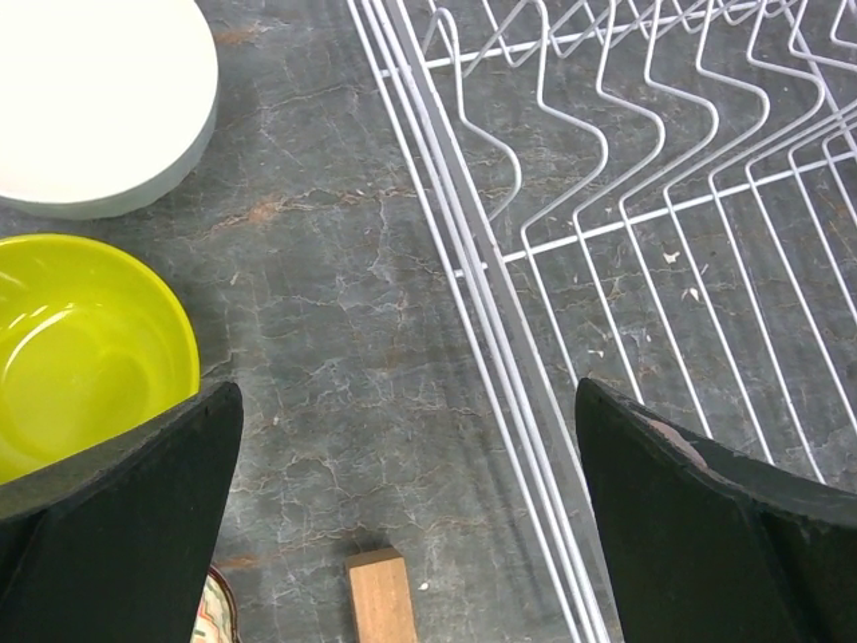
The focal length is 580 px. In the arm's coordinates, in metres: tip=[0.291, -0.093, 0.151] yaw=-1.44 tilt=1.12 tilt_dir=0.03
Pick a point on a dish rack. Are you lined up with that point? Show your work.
Dish rack: pixel (694, 224)
Going straight down, the gripper lands at: (351, 424)
Offset right in the picture ~ 0.201 m
Offset up in the picture ~ 0.119 m
Picture right, in the arm's axes = (cos(yaw), sin(yaw)) = (cos(-1.44), sin(-1.44)) = (0.130, -0.991)
Picture up, in the arm's axes = (-sin(yaw), cos(yaw)) = (0.991, 0.130)
Move = offset right * picture right + offset up * picture up = 0.201 * (0.130, -0.991) + 0.119 * (0.991, 0.130) = (0.144, -0.184) m
Target = tip + move = (0.291, -0.093) + (0.144, -0.184) = (0.435, -0.277) m
Length of the move = sqrt(0.144**2 + (-0.184)**2) = 0.234 m
Lined up (within 0.02 m)? 0.234 >= 0.02, so no
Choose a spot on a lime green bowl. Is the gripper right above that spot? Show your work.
Lime green bowl: pixel (31, 354)
Going straight down, the gripper lands at: (351, 424)
Offset right in the picture ~ -0.141 m
Offset up in the picture ~ 0.029 m
Picture right, in the arm's axes = (cos(yaw), sin(yaw)) = (cos(-1.44), sin(-1.44)) = (0.130, -0.991)
Picture up, in the arm's axes = (-sin(yaw), cos(yaw)) = (0.991, 0.130)
Move = offset right * picture right + offset up * picture up = -0.141 * (0.130, -0.991) + 0.029 * (0.991, 0.130) = (0.010, 0.144) m
Target = tip + move = (0.291, -0.093) + (0.010, 0.144) = (0.301, 0.051) m
Length of the move = sqrt(0.010**2 + 0.144**2) = 0.144 m
Lined up (within 0.02 m)? 0.144 >= 0.02, so no
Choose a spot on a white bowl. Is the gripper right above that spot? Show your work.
White bowl: pixel (47, 94)
Going straight down, the gripper lands at: (351, 424)
Offset right in the picture ~ -0.136 m
Offset up in the picture ~ 0.133 m
Picture right, in the arm's axes = (cos(yaw), sin(yaw)) = (cos(-1.44), sin(-1.44)) = (0.130, -0.991)
Picture up, in the arm's axes = (-sin(yaw), cos(yaw)) = (0.991, 0.130)
Move = offset right * picture right + offset up * picture up = -0.136 * (0.130, -0.991) + 0.133 * (0.991, 0.130) = (0.114, 0.152) m
Target = tip + move = (0.291, -0.093) + (0.114, 0.152) = (0.405, 0.059) m
Length of the move = sqrt(0.114**2 + 0.152**2) = 0.190 m
Lined up (within 0.02 m)? 0.190 >= 0.02, so no
